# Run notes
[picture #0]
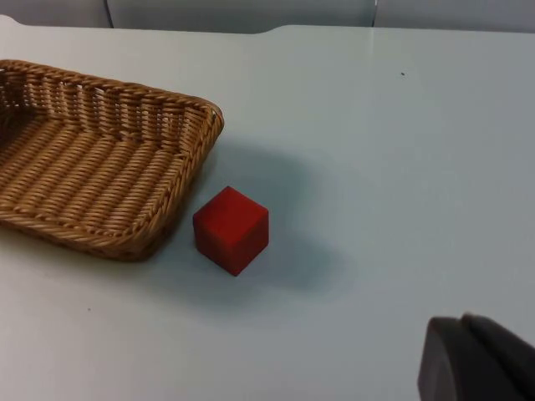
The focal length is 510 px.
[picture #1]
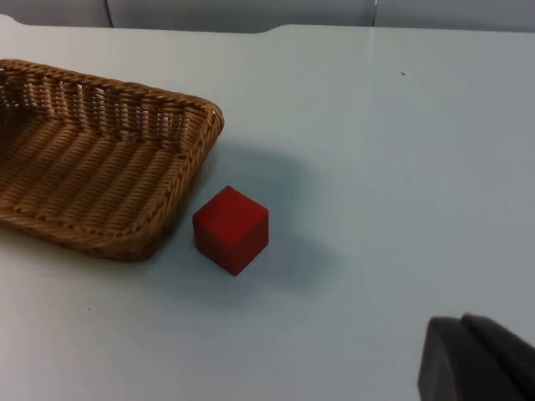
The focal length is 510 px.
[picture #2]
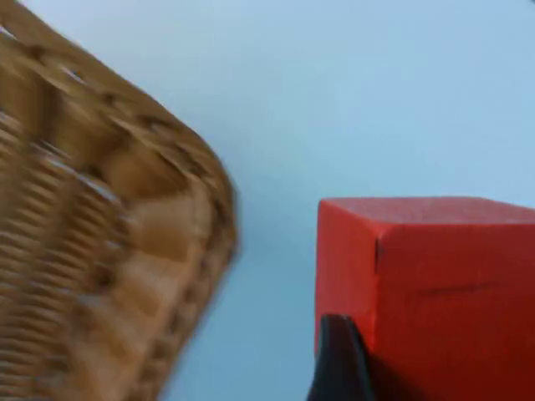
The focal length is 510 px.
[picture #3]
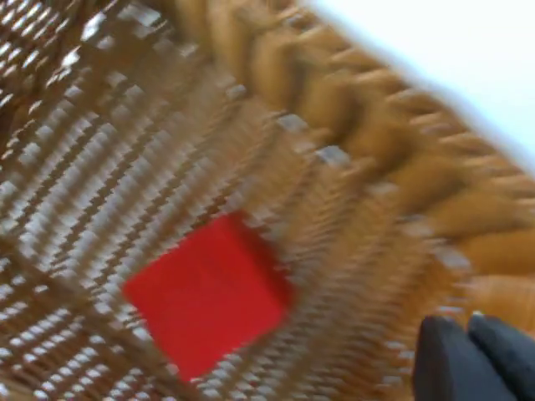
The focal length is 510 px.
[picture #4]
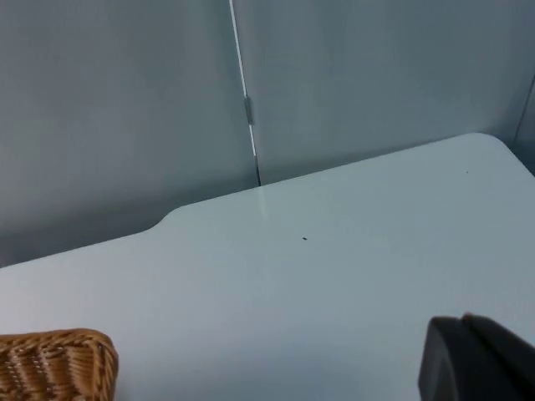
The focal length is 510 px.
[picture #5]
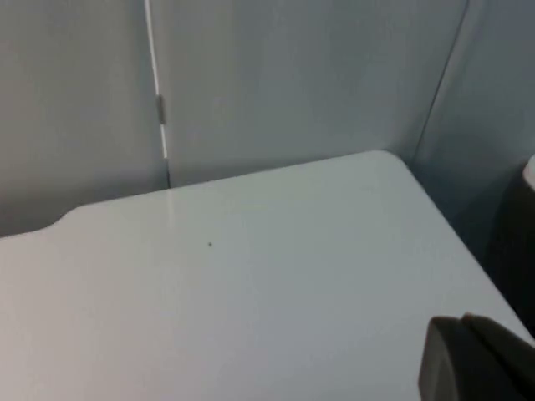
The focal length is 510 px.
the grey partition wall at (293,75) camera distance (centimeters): 66.8
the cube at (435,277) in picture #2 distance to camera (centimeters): 9.7
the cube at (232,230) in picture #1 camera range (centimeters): 43.1
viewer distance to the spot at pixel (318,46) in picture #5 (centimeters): 64.4
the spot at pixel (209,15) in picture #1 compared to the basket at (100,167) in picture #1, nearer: basket at (100,167) in picture #1
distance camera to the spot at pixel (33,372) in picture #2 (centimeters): 30.5
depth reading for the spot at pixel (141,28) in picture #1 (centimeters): 81.4
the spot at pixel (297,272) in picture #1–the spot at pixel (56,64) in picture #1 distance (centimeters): 45.6
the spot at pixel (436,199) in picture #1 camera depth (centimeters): 51.5
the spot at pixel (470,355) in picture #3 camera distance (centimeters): 10.2
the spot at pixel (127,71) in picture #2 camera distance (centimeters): 32.3
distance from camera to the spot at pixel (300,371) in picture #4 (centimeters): 54.1
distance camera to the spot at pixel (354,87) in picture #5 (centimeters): 71.0
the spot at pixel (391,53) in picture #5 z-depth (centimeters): 68.3
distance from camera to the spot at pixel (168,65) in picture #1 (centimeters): 68.1
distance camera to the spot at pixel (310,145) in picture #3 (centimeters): 33.2
